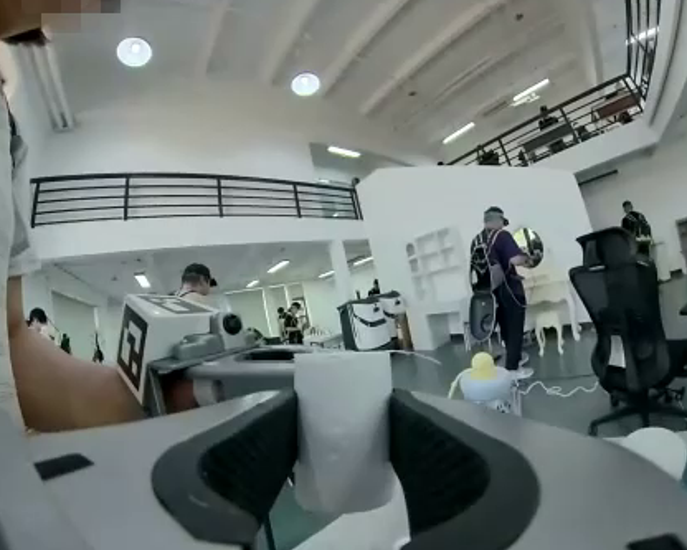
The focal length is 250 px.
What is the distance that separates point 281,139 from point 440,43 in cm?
419.1

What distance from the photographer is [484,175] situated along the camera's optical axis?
3402mm

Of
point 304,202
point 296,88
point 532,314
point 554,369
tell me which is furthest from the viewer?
point 304,202

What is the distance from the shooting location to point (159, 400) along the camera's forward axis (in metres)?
0.140

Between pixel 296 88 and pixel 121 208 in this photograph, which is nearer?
pixel 121 208

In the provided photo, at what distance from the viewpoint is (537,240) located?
2929 mm

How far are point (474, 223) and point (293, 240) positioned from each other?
3.106 metres

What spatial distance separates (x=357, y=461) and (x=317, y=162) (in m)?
6.223

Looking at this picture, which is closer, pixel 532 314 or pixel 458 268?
pixel 532 314

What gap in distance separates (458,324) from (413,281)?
1.097m

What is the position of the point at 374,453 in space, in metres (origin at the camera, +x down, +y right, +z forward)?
(0.073, 0.012, 0.090)

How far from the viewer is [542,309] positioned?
2664mm

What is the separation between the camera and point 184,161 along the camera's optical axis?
363.6cm

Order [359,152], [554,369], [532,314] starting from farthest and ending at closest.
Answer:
[359,152]
[532,314]
[554,369]

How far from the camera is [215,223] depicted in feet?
12.100

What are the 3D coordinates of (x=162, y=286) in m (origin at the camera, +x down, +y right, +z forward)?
(0.294, -4.250, 5.121)

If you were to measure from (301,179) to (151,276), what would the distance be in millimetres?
3759

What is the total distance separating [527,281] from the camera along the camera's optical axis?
9.270ft

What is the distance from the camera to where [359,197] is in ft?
17.816

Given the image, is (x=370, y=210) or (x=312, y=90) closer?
(x=312, y=90)

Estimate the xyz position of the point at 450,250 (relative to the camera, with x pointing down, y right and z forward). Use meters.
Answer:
(-0.406, 1.768, 3.942)

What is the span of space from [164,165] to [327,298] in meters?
4.958

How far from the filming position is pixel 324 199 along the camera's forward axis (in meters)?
5.212
